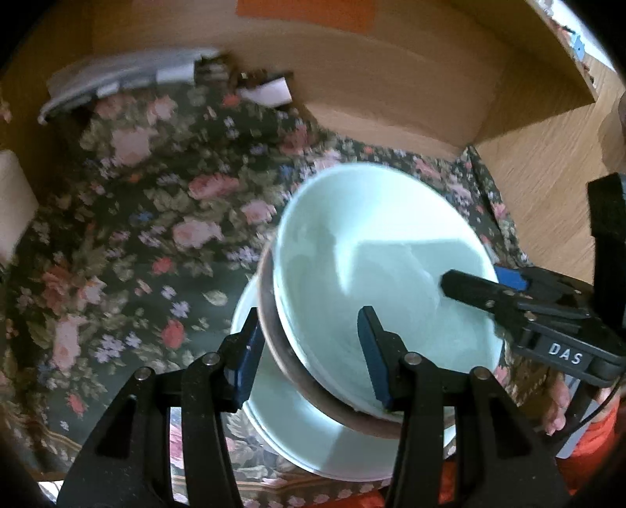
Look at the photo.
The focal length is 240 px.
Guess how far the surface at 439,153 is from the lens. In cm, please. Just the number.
46.8
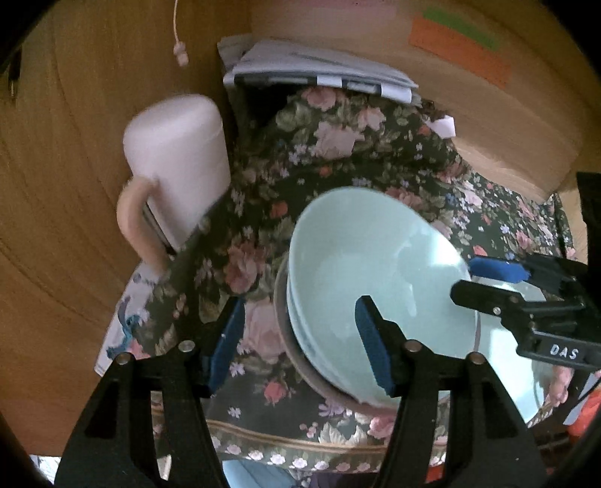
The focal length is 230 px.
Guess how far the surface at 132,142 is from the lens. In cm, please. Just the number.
11.1
